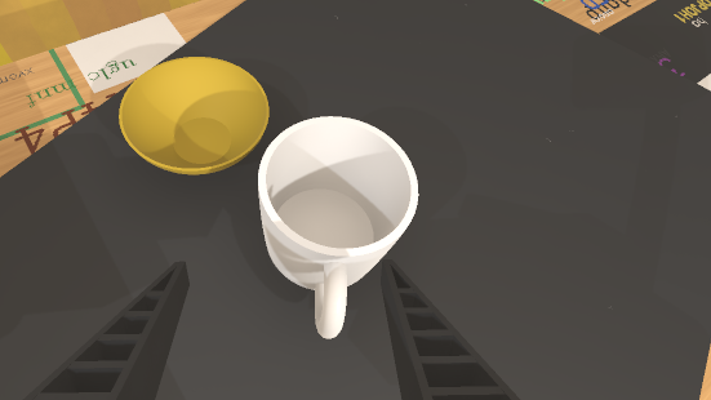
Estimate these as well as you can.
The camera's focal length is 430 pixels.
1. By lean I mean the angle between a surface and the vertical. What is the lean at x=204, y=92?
approximately 42°
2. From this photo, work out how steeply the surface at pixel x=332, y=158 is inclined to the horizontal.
approximately 87°
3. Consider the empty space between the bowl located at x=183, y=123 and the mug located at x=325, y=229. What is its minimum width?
approximately 2.0 cm
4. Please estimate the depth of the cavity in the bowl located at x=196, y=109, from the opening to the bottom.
approximately 2.9 cm
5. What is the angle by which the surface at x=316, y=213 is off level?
approximately 0°
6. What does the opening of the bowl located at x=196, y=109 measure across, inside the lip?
approximately 7.9 cm
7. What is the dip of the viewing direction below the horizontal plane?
approximately 60°
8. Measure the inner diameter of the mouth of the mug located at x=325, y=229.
approximately 6.6 cm
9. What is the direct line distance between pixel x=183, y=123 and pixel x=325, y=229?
approximately 11.4 cm
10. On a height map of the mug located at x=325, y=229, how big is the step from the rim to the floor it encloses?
approximately 6.0 cm
